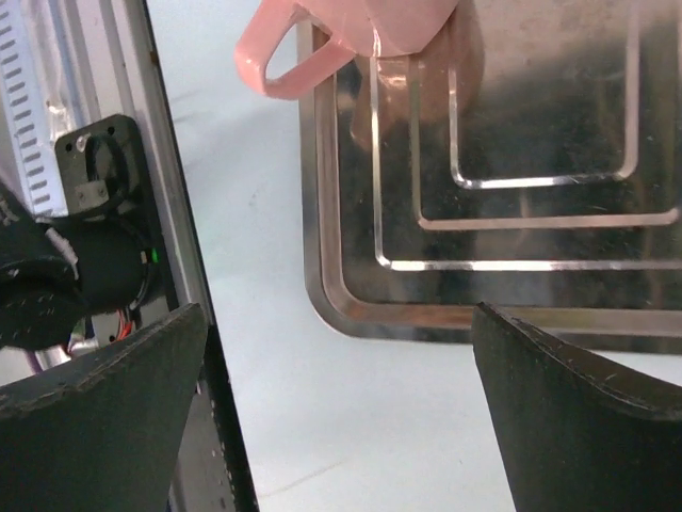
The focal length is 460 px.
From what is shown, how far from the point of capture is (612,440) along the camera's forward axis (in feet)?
0.235

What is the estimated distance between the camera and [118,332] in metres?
0.317

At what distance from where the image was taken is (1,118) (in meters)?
0.354

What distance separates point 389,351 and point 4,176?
12.98 inches

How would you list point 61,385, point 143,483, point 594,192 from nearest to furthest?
point 61,385
point 143,483
point 594,192

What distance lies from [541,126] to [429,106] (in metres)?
0.059

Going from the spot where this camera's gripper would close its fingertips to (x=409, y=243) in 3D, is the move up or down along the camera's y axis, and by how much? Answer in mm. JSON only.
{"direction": "up", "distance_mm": 25}

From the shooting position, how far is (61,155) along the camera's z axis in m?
0.325

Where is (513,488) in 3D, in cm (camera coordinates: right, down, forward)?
(4.4, 5.9, 11.6)

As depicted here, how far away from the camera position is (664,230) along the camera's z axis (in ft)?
0.727

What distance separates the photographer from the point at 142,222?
30.5cm

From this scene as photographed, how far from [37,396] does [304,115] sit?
22.7 centimetres

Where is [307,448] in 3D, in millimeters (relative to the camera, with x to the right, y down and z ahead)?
(-22, 125, 295)

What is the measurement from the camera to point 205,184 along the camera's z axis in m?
0.303

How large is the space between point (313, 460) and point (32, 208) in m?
0.282

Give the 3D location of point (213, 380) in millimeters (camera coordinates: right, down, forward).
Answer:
(-89, 86, 317)

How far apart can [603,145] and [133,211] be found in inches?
11.13

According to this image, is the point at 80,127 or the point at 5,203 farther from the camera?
the point at 80,127

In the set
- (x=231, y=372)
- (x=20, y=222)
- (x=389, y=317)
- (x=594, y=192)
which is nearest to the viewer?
(x=20, y=222)

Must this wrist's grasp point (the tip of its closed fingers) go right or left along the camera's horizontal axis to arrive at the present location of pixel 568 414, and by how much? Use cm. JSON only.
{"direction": "right", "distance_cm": 4.4}

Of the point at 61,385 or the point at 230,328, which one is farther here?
the point at 230,328

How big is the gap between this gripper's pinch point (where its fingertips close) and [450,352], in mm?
134

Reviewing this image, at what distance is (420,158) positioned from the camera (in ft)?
0.843

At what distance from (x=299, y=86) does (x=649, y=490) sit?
0.638 ft

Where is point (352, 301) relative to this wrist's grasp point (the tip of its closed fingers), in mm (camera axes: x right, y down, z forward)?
(8, 9, 125)

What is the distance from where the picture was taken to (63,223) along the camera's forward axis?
26.9 cm

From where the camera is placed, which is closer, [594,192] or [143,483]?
[143,483]
